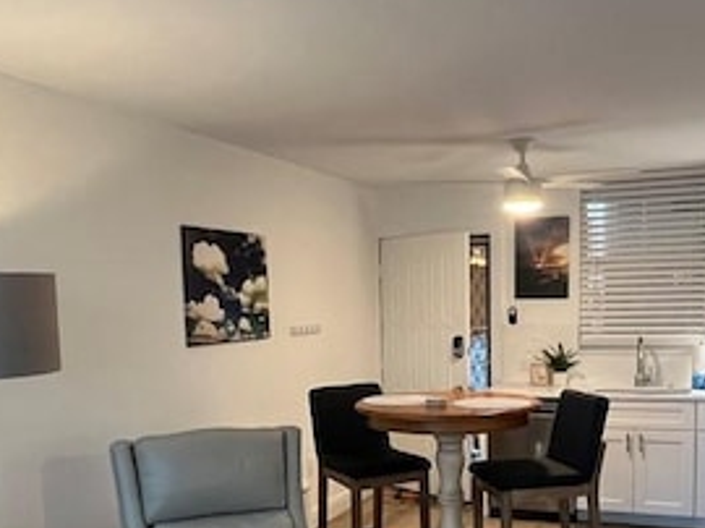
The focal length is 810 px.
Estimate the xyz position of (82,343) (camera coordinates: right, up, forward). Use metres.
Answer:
(-1.12, -0.35, 3.45)

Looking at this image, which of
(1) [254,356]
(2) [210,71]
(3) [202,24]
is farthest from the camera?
(1) [254,356]

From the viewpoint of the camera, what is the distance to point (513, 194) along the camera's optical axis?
14.9ft

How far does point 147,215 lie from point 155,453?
1.38m

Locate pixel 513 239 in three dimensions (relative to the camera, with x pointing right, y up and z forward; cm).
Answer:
(117, 15, 592)

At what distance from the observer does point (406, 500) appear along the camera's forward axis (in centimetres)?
569

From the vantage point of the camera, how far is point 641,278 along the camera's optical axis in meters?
5.52

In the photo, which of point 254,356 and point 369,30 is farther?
point 254,356

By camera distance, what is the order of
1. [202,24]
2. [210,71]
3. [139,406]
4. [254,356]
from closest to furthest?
[202,24], [210,71], [139,406], [254,356]

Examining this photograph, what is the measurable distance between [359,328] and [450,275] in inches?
30.4

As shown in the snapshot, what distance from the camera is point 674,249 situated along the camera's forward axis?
5417 mm

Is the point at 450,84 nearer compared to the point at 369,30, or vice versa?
the point at 369,30

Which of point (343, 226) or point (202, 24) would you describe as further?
point (343, 226)

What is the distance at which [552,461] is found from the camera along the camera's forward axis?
12.1ft

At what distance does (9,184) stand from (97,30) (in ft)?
2.73

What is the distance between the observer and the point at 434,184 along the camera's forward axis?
6.10 m

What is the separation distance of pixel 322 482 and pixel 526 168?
2099 millimetres

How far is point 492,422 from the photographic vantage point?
329 centimetres

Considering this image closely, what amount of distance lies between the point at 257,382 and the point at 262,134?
4.49 feet

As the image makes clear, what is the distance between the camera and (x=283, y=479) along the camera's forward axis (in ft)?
9.80

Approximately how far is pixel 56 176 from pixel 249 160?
147 centimetres

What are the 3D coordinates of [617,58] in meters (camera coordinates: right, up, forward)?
(0.94, 0.70, 2.95)

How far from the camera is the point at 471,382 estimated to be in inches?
232
